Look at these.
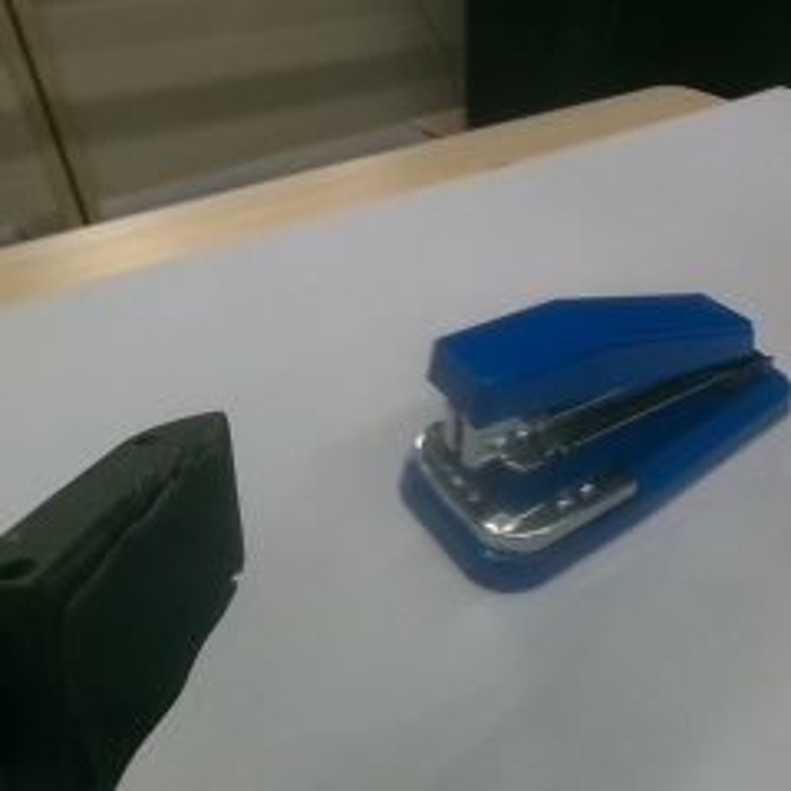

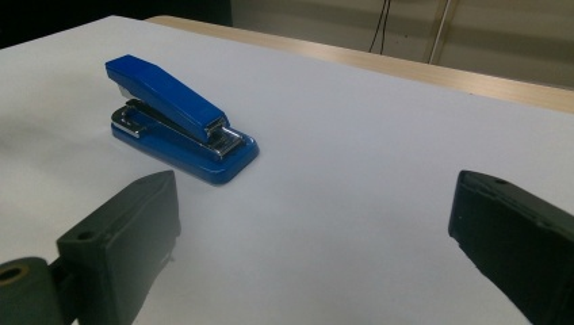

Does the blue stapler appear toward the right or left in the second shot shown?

left

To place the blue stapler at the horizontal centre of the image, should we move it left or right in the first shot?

left

